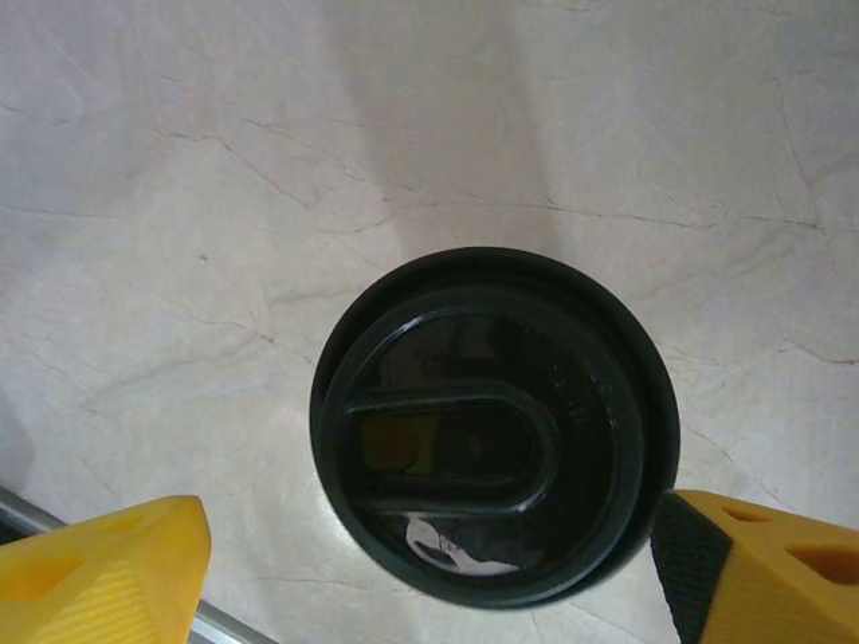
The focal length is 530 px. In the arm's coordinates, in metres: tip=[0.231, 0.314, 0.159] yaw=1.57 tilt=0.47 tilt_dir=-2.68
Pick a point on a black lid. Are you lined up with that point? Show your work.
Black lid: at (490, 463)
Spot straight below the gripper: (457, 474)
Gap right in the picture ≈ 0.007 m
Gap up in the picture ≈ 0.003 m
Picture right, in the arm's axes = (cos(yaw), sin(yaw)) = (cos(1.57), sin(1.57)) = (0.001, 1.000)
Picture up, in the arm's axes = (-sin(yaw), cos(yaw)) = (-1.000, 0.001)
Move = gap right × picture right + gap up × picture up = 0.007 × (0.001, 1.000) + 0.003 × (-1.000, 0.001) = (-0.003, 0.007) m
Goal = tip + move = (0.231, 0.314) + (-0.003, 0.007) = (0.228, 0.321) m
Distance to move = √((-0.003)² + 0.007²) = 0.008 m
Lined up (within 0.02 m)? 0.008 < 0.02, so yes
